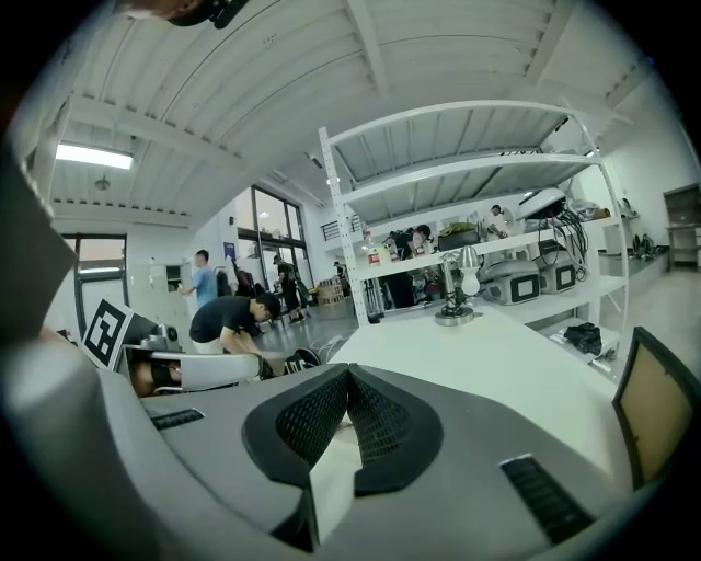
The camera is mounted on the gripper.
Give an estimate of the distance between the spot at <310, 212> and the spot at <317, 191>.
A) 30 cm B) 51 cm C) 145 cm D) 86 cm
D)
Is the spot at <490, 333> nearer to the camera than the spot at <341, 334>, or the other way round?
A) the spot at <341, 334> B) the spot at <490, 333>
B)
Is the separation between the spot at <300, 133> and the camera under 240 cm?
A) No B) Yes
B)
